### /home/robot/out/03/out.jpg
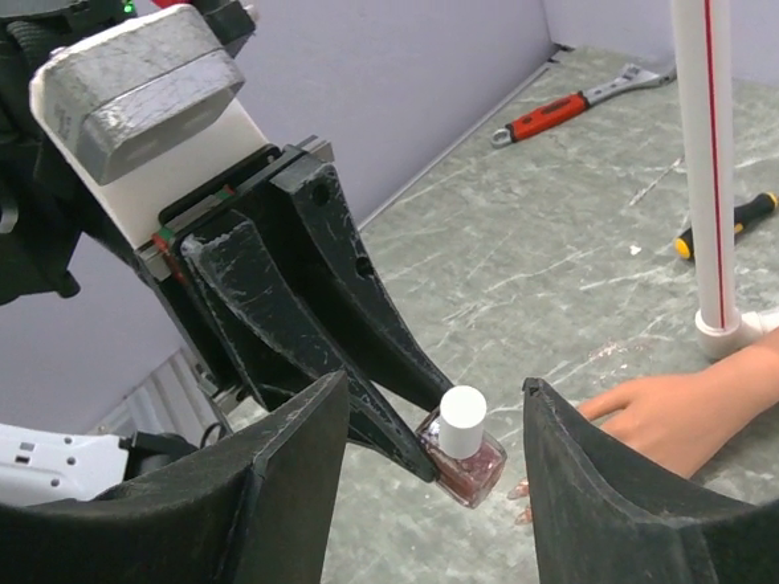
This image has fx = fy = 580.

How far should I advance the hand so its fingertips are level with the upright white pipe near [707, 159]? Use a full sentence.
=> The forward offset of the upright white pipe near [707, 159] from the gripper's fingertips along the gripper's axis is 18.9cm.
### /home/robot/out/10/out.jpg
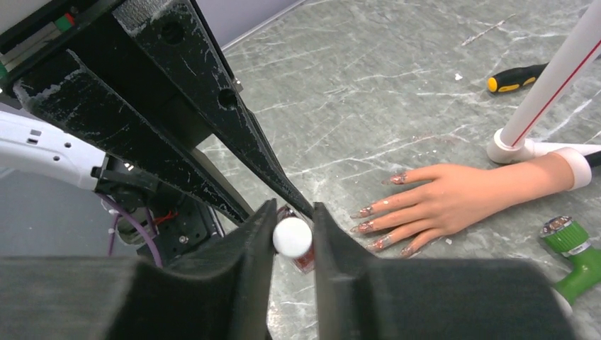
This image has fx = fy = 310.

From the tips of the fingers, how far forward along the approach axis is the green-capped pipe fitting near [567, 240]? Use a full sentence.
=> Depth-wise, along the approach, the green-capped pipe fitting near [567, 240] lies in front of the fingers by 7.3cm.
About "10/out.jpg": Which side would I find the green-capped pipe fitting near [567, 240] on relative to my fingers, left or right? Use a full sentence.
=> To bring the tool in line with the green-capped pipe fitting near [567, 240], nudge it right.
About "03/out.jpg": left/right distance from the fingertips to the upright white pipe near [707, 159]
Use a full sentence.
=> The left/right gap between the gripper fingers and the upright white pipe near [707, 159] measures 14.5cm right.
